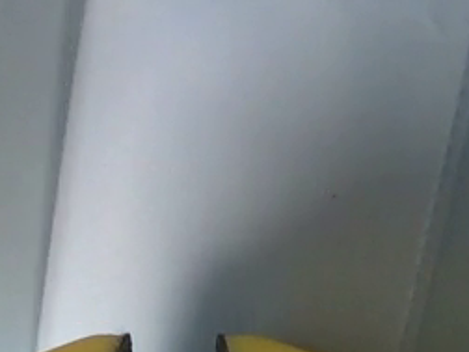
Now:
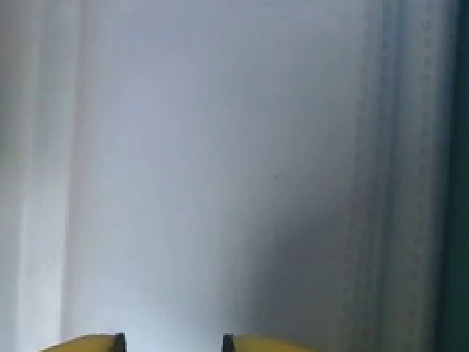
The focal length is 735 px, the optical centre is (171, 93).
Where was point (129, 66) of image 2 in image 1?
[166, 32]
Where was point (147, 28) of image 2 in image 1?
out of view
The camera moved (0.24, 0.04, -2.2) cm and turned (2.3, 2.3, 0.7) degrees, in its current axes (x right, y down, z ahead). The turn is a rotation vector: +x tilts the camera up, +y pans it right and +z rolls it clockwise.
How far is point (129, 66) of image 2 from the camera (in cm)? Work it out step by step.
Same point in image 1: (166, 32)
Lens distortion: small
With the camera's turn undone = (166, 32) rotated by (-2.3, -2.3, -0.7) degrees = (136, 62)
Parallax in x = 136 − 129 = 7 px, too small to triangulate
Estimated depth ≈ 12.2 cm
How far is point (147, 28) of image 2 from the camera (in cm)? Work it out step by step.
Same point in image 1: out of view, so can't triangulate
Estimated depth ≈ 11.9 cm
